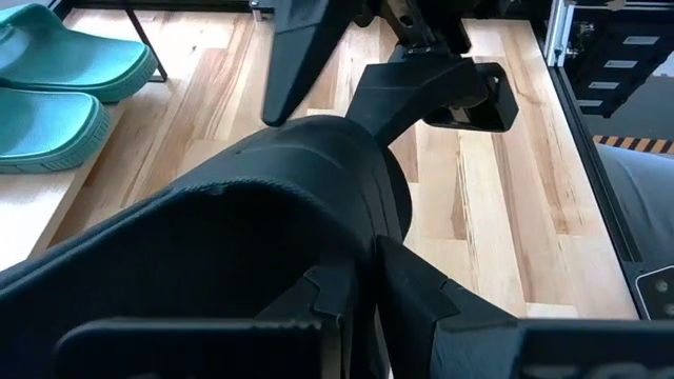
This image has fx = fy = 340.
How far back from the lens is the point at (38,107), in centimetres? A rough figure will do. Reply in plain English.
Looking through the camera, the point at (38,107) is about 34cm away.
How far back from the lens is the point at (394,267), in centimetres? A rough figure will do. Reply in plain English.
Looking through the camera, the point at (394,267) is about 8cm away.
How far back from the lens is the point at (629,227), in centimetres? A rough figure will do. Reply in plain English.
Looking through the camera, the point at (629,227) is about 34cm away.
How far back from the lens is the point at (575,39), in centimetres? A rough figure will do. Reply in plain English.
Looking through the camera, the point at (575,39) is about 56cm away.
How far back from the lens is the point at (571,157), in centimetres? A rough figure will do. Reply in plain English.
Looking through the camera, the point at (571,157) is about 40cm away.
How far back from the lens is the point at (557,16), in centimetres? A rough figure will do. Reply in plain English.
Looking through the camera, the point at (557,16) is about 47cm away.
